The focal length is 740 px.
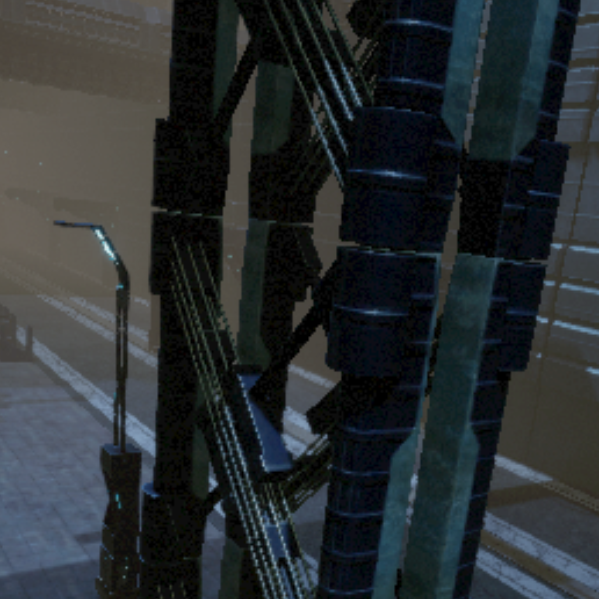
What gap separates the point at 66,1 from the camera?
1411 inches

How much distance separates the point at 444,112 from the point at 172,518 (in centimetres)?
400

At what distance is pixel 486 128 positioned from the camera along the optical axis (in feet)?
14.2

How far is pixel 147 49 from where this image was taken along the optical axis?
37.5 meters

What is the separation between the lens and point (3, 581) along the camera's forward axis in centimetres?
1136

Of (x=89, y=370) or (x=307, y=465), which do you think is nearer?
(x=307, y=465)

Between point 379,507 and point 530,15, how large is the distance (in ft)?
8.90

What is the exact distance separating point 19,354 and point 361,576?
2374 cm

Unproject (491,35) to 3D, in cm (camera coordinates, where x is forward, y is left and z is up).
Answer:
(435, -105, 138)

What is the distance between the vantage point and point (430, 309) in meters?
4.05

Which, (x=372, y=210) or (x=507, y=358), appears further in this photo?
(x=507, y=358)

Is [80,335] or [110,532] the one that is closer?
[110,532]

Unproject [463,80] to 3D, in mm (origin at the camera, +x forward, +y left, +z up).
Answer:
(3914, -814, 1036)

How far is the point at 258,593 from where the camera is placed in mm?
6915

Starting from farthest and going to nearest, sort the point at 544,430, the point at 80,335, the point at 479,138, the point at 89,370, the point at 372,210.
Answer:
1. the point at 80,335
2. the point at 89,370
3. the point at 544,430
4. the point at 479,138
5. the point at 372,210

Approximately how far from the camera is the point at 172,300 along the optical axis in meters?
6.12

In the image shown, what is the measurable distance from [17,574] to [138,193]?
1341 inches

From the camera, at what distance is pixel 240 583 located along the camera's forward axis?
22.3ft

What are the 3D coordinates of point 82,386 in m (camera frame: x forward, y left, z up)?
(23.50, 6.79, -2.88)

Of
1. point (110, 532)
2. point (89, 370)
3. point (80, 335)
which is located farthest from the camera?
point (80, 335)

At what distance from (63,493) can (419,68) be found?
44.3ft

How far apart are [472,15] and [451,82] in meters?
0.31

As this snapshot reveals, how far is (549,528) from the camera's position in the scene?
15.5 meters
